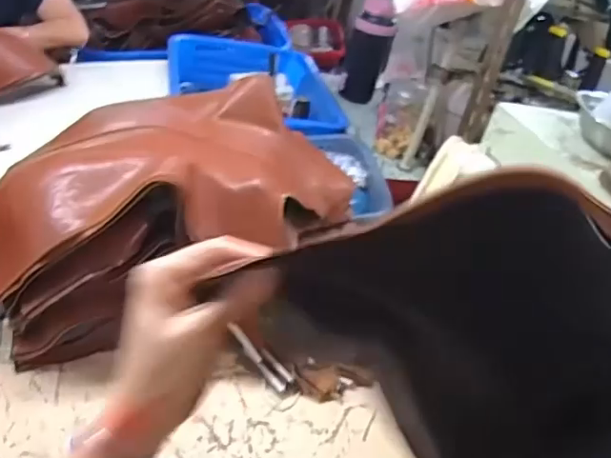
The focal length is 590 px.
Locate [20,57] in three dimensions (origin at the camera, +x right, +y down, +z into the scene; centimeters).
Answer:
(-49.8, -32.6, 92.3)

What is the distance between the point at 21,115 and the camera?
3.043ft

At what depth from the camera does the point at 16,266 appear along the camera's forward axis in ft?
1.836

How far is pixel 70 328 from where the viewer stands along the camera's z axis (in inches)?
23.08

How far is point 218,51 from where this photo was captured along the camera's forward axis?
135.4 cm

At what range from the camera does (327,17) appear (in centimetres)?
279.8

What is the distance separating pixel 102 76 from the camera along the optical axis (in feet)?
3.580

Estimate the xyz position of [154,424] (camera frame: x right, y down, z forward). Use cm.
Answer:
(-8.4, 10.3, 29.8)

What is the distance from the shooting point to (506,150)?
773mm

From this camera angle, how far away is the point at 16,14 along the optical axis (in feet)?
3.678

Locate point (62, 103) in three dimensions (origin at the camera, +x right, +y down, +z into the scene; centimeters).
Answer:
(-43.2, -24.2, 97.9)

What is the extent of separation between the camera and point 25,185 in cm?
59.8
